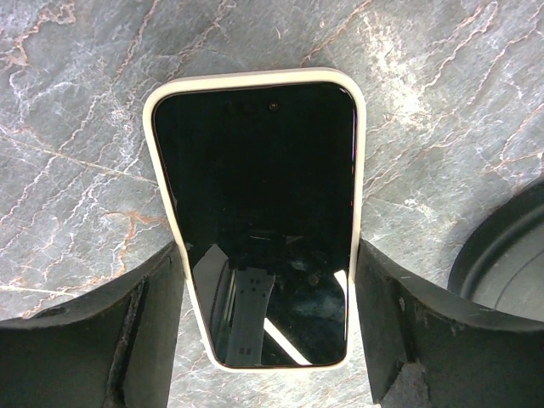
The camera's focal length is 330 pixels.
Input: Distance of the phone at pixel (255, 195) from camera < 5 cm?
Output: No.
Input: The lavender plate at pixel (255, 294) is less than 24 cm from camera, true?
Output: Not found.
